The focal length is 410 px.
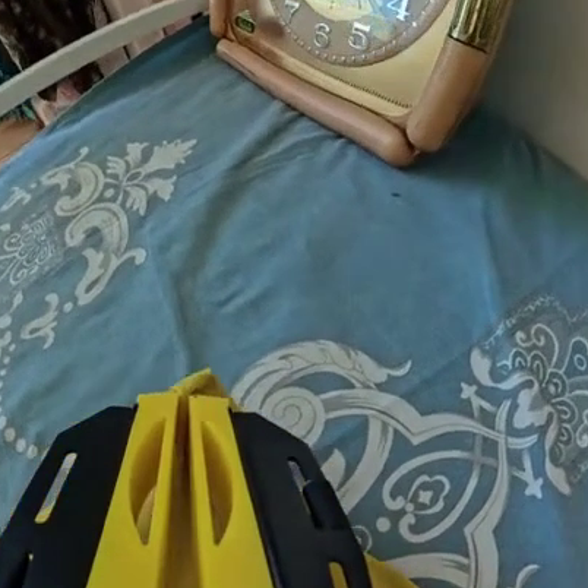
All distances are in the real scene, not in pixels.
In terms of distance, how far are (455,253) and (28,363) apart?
33.8cm

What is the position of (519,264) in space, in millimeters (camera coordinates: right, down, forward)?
(163, -29, 284)

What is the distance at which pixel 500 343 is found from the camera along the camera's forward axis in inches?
9.85

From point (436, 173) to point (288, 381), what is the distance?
220mm

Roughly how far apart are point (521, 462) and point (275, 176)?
0.286 m

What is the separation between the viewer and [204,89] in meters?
0.482

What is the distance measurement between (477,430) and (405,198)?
0.186 meters

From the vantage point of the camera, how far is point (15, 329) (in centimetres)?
30.0

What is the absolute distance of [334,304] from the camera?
0.280 meters

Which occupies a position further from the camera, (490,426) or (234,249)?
(234,249)

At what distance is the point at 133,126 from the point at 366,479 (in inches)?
17.82

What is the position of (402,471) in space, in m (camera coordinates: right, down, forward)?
(0.064, 0.093, 0.211)

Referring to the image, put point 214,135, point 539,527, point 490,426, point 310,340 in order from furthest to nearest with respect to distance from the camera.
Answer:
point 214,135 → point 310,340 → point 490,426 → point 539,527

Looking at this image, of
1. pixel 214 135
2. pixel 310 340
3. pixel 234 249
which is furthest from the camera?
pixel 214 135

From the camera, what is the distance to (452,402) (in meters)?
0.233

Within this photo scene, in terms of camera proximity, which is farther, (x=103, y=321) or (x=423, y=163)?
(x=423, y=163)

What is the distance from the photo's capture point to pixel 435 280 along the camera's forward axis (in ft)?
0.930

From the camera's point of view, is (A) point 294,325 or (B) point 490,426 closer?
(B) point 490,426

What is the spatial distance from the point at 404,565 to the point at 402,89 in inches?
13.95

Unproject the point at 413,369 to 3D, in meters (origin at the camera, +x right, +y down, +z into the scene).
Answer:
(0.074, 0.042, 0.247)

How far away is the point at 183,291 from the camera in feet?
0.984

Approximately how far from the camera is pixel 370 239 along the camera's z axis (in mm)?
311

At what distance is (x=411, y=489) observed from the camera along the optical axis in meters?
0.205
